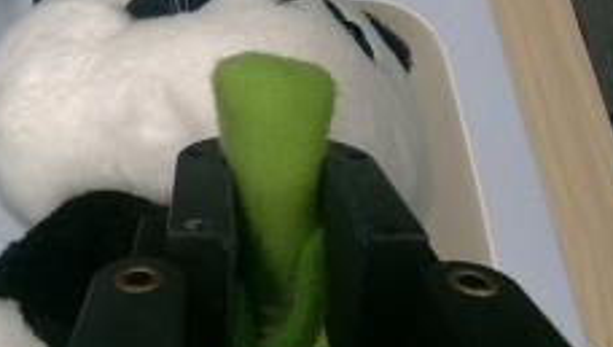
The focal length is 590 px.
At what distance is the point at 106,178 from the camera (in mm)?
123

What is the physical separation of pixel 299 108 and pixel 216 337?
37mm

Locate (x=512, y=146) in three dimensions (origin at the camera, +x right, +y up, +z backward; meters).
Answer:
(0.145, 0.020, -0.448)

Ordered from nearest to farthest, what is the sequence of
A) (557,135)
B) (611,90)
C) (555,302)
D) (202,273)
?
(202,273) → (555,302) → (557,135) → (611,90)

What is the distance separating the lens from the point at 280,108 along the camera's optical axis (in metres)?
0.091

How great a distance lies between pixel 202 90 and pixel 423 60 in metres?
0.192

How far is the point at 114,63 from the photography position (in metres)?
0.126

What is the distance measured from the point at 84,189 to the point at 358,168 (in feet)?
0.214

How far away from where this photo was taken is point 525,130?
45.4cm

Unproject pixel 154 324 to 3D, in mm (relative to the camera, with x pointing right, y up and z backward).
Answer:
(-16, -16, -61)

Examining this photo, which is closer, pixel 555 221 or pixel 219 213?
pixel 219 213

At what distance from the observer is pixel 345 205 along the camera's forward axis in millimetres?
84

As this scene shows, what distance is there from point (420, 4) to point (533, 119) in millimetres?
125

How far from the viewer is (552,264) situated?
0.433 meters

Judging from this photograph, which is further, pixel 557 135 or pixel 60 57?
pixel 557 135

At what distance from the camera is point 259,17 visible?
0.131 m

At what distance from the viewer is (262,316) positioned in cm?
10.4

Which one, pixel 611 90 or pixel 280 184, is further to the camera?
pixel 611 90

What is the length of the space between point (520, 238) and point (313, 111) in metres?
0.373

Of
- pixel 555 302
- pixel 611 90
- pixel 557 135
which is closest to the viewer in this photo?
pixel 555 302

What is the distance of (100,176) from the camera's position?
0.405ft

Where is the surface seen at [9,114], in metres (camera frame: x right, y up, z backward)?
(-0.071, 0.014, -0.130)

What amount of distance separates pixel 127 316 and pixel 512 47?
48.1 cm
